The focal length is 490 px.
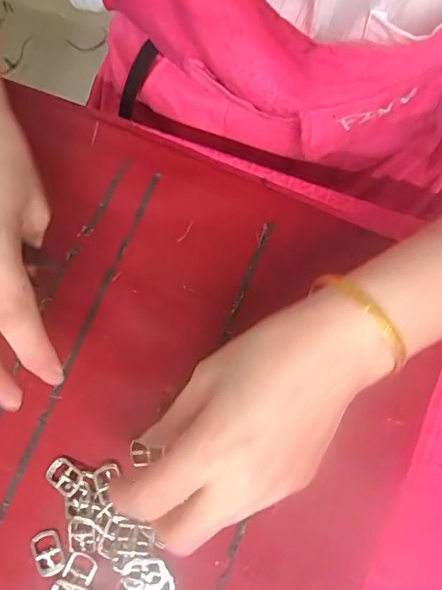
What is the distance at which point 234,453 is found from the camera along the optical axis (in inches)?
7.27

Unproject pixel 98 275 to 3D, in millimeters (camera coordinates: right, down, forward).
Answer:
(-71, -11, 285)

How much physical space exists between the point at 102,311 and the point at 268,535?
14.9cm

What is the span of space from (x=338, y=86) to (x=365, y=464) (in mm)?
203

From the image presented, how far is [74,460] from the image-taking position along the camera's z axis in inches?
10.08

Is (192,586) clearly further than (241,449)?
Yes

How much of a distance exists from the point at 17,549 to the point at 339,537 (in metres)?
0.16

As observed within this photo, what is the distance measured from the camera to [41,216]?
0.24 meters

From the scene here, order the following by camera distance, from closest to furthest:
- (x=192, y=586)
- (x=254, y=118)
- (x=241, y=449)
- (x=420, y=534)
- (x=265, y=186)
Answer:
(x=241, y=449), (x=192, y=586), (x=420, y=534), (x=265, y=186), (x=254, y=118)

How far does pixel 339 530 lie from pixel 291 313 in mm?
128

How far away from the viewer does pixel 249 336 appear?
20.9cm

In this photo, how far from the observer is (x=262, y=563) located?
24.5cm

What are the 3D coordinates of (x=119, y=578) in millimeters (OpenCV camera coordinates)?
(-50, 139, 238)

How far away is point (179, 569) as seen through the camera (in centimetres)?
24.3

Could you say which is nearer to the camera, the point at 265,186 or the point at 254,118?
the point at 265,186

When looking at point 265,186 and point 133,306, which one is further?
point 265,186

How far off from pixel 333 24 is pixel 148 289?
0.17 metres

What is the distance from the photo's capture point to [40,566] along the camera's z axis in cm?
23.9

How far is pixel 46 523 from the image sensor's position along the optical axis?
0.811 ft

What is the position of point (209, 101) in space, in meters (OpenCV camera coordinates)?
(-0.009, -0.146, 0.377)

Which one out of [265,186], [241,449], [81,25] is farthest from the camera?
[81,25]

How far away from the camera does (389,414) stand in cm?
27.2

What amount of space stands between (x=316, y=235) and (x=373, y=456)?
0.434ft
